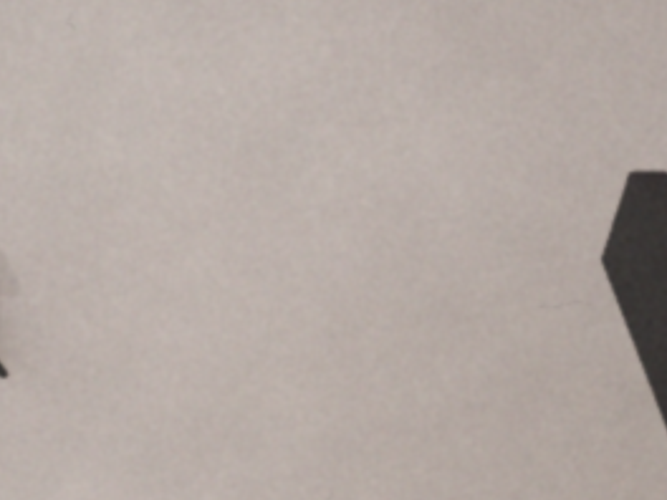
Operator: The surface at (317,16) is how far from the surface at (228,155)? A rough figure will do. Don't use digits.
Robot: thirty-five millimetres
Operator: The surface at (375,13) is how far from the surface at (483,198)? A rough figure will do. Don't use digits.
Robot: fifty millimetres
Operator: Quick one: depth of the surface at (228,155)? A rough figure will do. Don't use digits.
Robot: two hundred fourteen millimetres
Operator: depth from camera for the surface at (375,13)
A rough figure will do. Don't use digits.
Robot: two hundred four millimetres
Operator: Give me the range from the camera to the surface at (483,198). A rough figure will do. Don't use digits.
Robot: two hundred thirty millimetres
